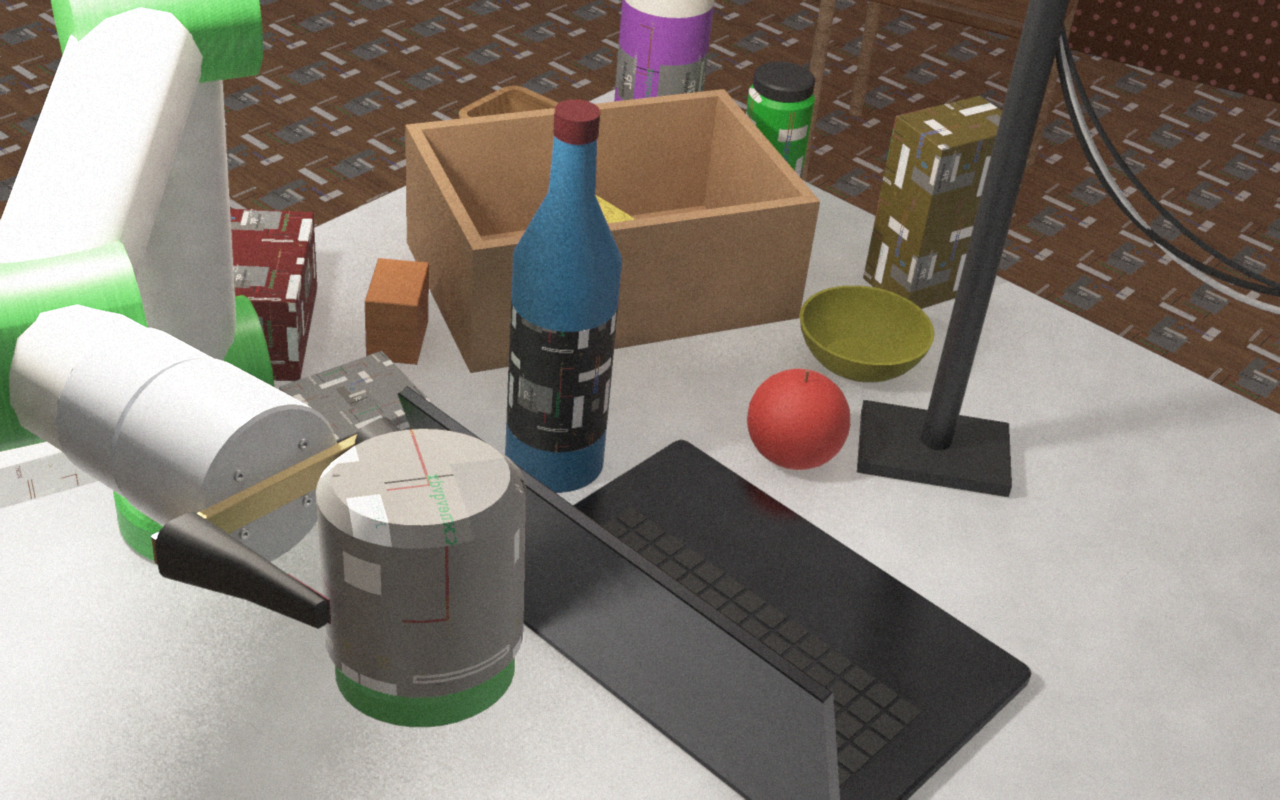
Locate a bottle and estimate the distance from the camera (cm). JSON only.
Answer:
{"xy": [564, 317], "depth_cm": 110.4}

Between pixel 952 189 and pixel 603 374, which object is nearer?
pixel 603 374

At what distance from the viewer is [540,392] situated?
1.148 m

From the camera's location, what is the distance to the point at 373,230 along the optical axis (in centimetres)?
146.3

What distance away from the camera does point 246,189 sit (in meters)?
3.012

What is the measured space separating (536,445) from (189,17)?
17.14 inches

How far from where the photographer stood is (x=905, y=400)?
1330mm

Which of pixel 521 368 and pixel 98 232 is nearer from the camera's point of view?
pixel 98 232

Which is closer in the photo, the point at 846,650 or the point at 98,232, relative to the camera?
the point at 98,232

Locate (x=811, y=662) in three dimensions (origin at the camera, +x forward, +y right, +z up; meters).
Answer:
(1.074, 0.115, -0.176)

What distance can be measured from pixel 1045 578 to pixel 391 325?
21.38 inches

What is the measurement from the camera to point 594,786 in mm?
996

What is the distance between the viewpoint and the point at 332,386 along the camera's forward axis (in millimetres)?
1237

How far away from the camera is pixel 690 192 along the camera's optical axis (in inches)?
59.95

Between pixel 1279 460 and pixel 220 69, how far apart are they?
0.894 meters

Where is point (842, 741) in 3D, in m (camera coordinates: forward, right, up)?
(1.023, 0.129, -0.218)

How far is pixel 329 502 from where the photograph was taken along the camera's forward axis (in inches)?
23.32

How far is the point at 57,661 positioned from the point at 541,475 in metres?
0.360
